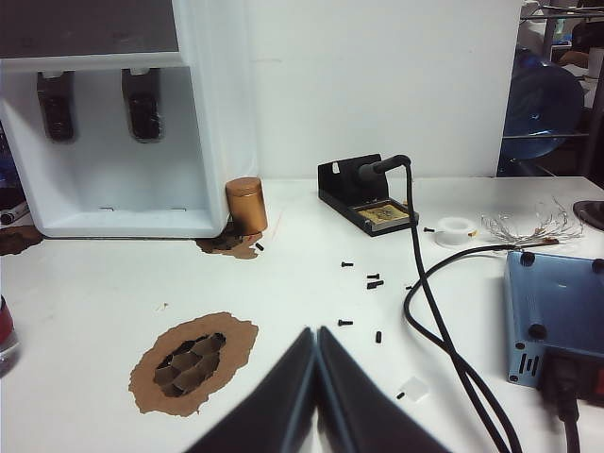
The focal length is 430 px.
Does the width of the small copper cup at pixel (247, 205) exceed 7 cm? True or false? False.
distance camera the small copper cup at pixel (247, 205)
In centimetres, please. 56.2 cm.
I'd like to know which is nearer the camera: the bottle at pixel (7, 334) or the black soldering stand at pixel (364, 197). The bottle.
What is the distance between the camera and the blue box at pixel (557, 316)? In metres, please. 0.337 m.
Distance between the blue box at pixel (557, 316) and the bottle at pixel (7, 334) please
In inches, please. 17.3 in.
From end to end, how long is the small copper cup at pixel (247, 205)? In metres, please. 0.077 m.
